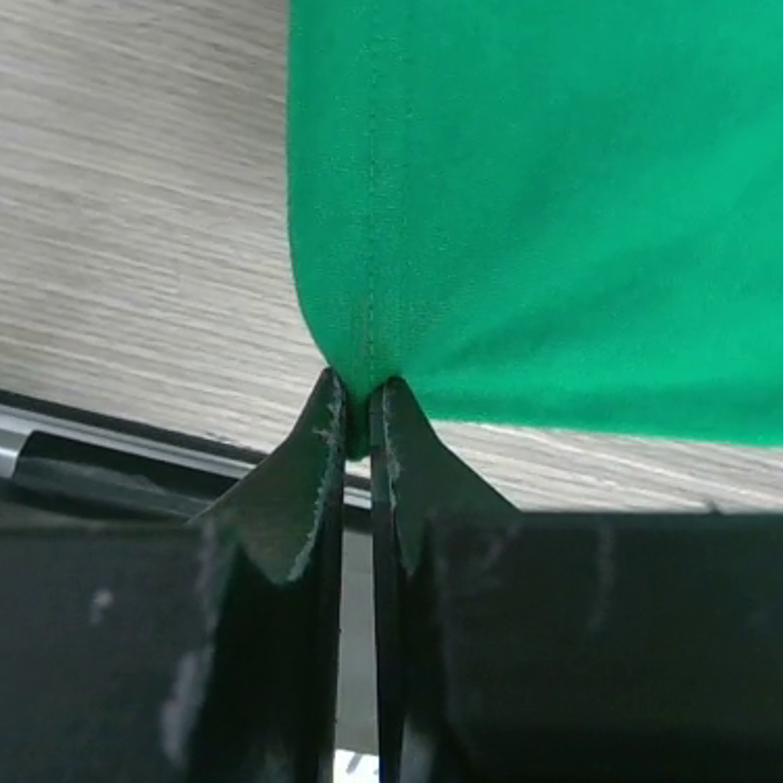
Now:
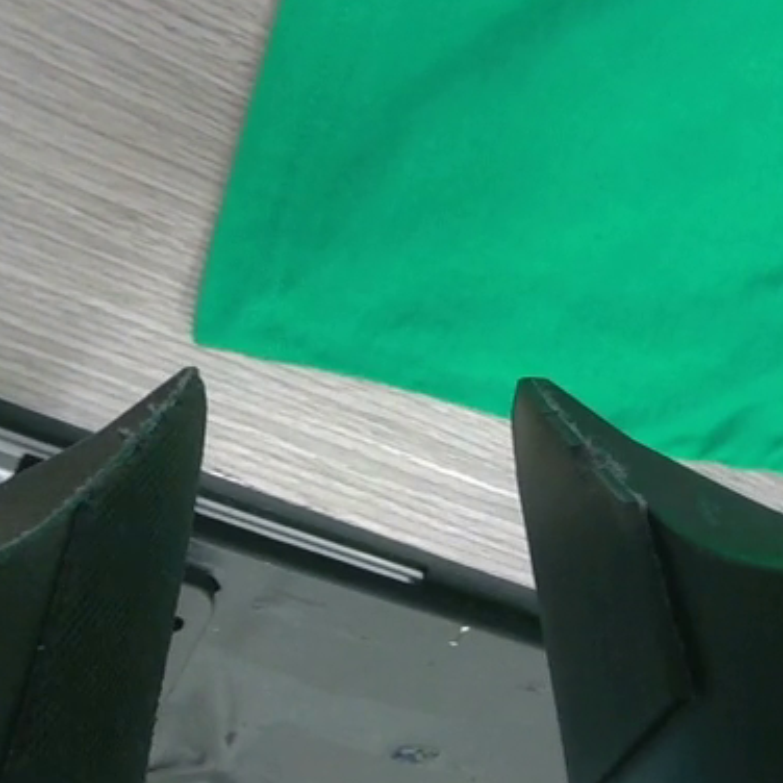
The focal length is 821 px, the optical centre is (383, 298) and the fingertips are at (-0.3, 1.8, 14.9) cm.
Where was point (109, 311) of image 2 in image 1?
[69, 294]
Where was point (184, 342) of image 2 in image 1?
[146, 315]
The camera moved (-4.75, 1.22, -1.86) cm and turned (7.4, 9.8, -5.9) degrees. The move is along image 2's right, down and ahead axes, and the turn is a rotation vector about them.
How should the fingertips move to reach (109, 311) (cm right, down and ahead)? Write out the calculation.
In image 1: (69, 294)
Lens distortion: small
Corrected for the turn = (69, 294) rotated by (-7.4, -9.8, 5.9) degrees = (-111, 362)
Disparity in x = -111 - 109 = -220 px
Pixels from centre = -111 - 383 = -494 px
Depth = (focal length * move right - pixels from centre * move ahead) / disparity = (821 * (-4.75) - (-494) * (-1.86)) / (-220) = (-3899.75 - 918.84) / (-220) = -4818.59 / (-220) = 21.9 cm
Right of the camera = (x - centre x) * depth / focal length = (109 - 383) * 21.9 / 821 = -7.3 cm
Down from the camera = (y - centre y) * depth / focal length = (311 - 298) * 21.9 / 821 = 0.3 cm
Offset = (right, down, depth) - fingertips = (-7.3, 0.3, 21.9) - (-0.3, 1.8, 14.9) = (-7.0, -1.5, 7.0) cm
Between the fingers? no
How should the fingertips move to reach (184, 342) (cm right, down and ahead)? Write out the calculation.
In image 1: (146, 315)
Lens distortion: small
Corrected for the turn = (146, 315) rotated by (-7.4, -9.8, 5.9) degrees = (-25, 393)
Disparity in x = -25 - 184 = -209 px
Pixels from centre = -25 - 383 = -408 px
Depth = (focal length * move right - pixels from centre * move ahead) / disparity = (821 * (-4.75) - (-408) * (-1.86)) / (-209) = (-3899.75 - 758.88) / (-209) = -4658.63 / (-209) = 22.3 cm
Right of the camera = (x - centre x) * depth / focal length = (184 - 383) * 22.3 / 821 = -5.4 cm
Down from the camera = (y - centre y) * depth / focal length = (342 - 298) * 22.3 / 821 = 1.2 cm
Offset = (right, down, depth) - fingertips = (-5.4, 1.2, 22.3) - (-0.3, 1.8, 14.9) = (-5.1, -0.6, 7.4) cm
Between the fingers? no
